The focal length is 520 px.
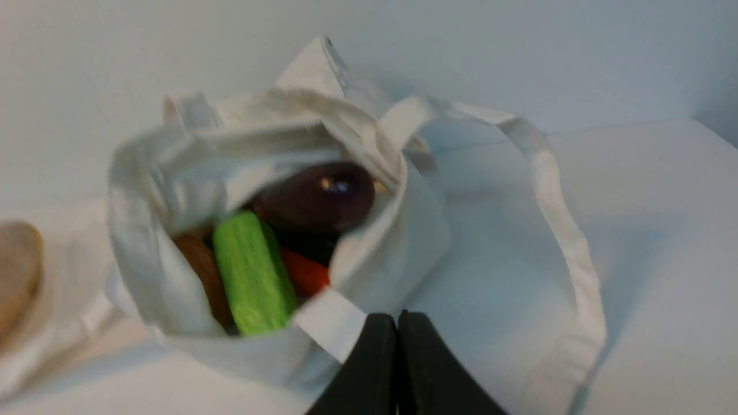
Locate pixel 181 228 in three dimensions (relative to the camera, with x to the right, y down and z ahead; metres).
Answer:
(-0.127, 0.011, 0.357)

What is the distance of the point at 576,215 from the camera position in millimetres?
391

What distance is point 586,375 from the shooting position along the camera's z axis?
9.0cm

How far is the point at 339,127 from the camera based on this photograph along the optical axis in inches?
14.02

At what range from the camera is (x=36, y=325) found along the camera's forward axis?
1.237 ft

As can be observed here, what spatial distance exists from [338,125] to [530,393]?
20.5 centimetres

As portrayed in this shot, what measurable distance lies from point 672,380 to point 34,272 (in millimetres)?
451

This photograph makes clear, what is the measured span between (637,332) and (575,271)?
53 mm

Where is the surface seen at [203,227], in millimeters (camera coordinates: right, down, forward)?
(-118, 11, 373)

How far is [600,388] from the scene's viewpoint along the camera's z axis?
0.085 metres

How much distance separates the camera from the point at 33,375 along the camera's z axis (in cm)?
33.6

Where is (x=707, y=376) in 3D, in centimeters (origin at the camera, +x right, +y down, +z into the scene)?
(17.1, 8.3, 26.5)

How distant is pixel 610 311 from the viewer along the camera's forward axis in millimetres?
309

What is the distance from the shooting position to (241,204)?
37.9cm

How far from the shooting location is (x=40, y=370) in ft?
1.111
